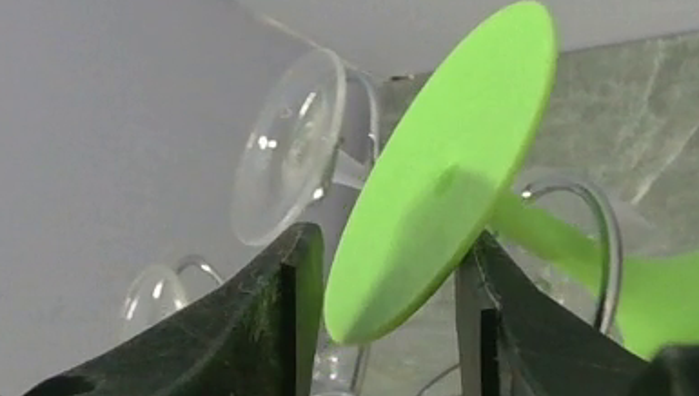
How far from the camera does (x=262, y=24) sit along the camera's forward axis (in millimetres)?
790

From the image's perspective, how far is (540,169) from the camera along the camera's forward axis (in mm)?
625

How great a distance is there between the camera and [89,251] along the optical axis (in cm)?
69.8

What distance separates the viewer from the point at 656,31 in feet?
1.857

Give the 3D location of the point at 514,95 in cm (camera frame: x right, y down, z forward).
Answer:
(3.0, -1.9, 14.1)

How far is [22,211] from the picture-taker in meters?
0.666

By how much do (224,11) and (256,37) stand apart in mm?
41

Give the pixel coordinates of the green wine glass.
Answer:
[443, 169]

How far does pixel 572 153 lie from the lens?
1.972 ft

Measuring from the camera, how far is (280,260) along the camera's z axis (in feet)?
0.399

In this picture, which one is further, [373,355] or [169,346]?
[373,355]

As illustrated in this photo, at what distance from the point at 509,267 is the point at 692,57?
48.7 cm

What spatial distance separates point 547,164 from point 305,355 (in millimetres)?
520

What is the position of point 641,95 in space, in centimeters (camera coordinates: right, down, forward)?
(21.7, -7.6, 56.3)

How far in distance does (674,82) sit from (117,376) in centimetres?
53.7

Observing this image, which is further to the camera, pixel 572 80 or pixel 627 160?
pixel 572 80

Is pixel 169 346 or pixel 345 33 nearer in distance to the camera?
pixel 169 346

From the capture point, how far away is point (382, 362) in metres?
0.720
